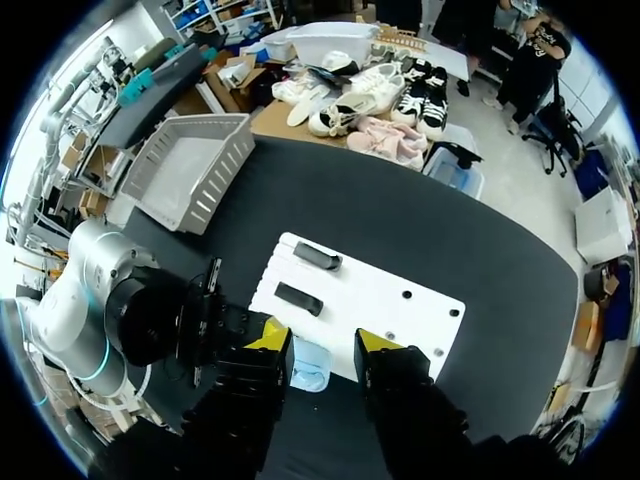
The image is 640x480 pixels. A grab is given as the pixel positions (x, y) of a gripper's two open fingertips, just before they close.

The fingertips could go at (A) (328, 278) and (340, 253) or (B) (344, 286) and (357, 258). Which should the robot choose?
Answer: A

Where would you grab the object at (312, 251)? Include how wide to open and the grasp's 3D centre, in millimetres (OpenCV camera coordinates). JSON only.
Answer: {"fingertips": [[312, 273], [325, 245]], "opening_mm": 42, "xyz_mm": [-7, 12, 291]}

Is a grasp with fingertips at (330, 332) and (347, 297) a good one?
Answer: No

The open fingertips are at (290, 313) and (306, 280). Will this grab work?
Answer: Yes

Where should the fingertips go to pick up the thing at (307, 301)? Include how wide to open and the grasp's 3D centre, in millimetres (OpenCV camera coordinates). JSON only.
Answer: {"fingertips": [[295, 312], [308, 284]], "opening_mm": 42, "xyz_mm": [-31, 65, 281]}

